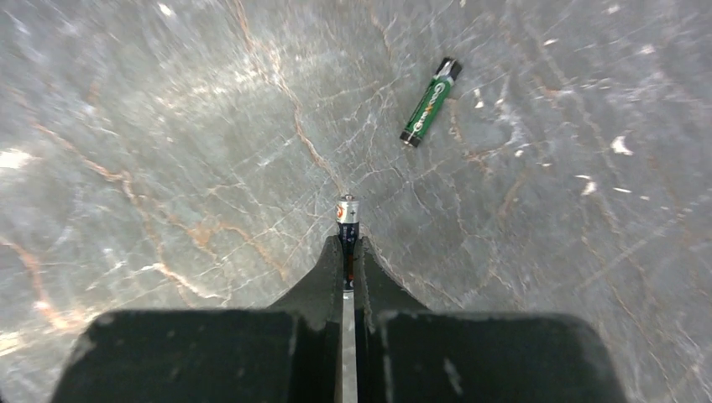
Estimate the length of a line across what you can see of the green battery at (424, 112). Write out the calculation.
Actual size ≈ 4.3 cm
Endpoints: (407, 144), (454, 59)
Size in pixels = sqrt((454 - 407)^2 + (144 - 59)^2) = 97 px
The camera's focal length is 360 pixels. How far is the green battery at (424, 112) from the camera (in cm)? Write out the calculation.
Distance = focal length * actual size / size in pixels = 360 * 4.3 / 97 = 16.0 cm
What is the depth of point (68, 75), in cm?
16.6
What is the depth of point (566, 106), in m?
0.18
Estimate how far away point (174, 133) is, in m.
0.17
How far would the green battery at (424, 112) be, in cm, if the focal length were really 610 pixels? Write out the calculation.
Distance = focal length * actual size / size in pixels = 610 * 4.3 / 97 = 27.0 cm
